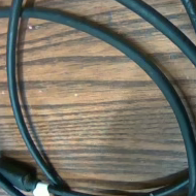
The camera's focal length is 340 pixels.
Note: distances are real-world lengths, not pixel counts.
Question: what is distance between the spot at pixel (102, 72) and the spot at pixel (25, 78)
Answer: From the spot at pixel (102, 72) to the spot at pixel (25, 78) it is 0.040m.

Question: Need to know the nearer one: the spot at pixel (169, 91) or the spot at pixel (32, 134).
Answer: When the spot at pixel (169, 91) and the spot at pixel (32, 134) are compared by distance to the camera, the closer is the spot at pixel (169, 91).

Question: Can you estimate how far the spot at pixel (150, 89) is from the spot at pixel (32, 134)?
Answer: From the spot at pixel (32, 134) to the spot at pixel (150, 89) it is 0.069m.

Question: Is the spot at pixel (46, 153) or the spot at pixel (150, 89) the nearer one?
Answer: Between the spot at pixel (46, 153) and the spot at pixel (150, 89), the one closer to the camera is the spot at pixel (150, 89).

